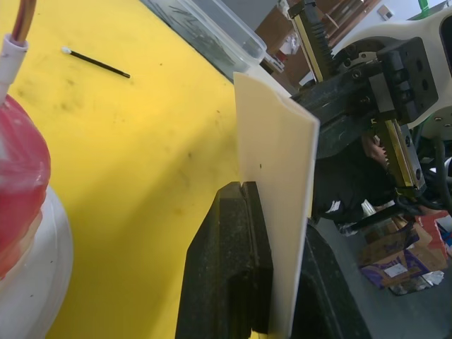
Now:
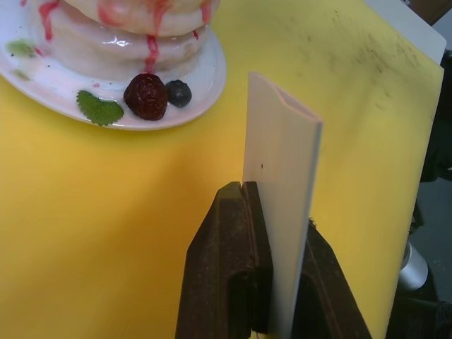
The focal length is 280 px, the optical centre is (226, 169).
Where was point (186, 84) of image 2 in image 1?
out of view
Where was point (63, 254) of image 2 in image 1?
out of view
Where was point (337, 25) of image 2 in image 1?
[219, 126]
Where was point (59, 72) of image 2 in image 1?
out of view
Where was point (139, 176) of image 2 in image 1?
out of view
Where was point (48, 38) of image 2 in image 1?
out of view
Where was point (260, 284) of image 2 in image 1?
on the gripper
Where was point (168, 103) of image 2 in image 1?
out of view
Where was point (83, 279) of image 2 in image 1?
out of view
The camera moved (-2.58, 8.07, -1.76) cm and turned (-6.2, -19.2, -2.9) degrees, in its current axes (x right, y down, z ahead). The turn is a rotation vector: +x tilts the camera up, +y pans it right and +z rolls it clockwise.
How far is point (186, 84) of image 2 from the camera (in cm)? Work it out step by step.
In image 1: out of view, so can't triangulate
Depth by eye ~ 13.8 cm
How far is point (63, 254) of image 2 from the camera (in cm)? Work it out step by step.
In image 1: out of view, so can't triangulate
Depth by eye ~ 9.8 cm
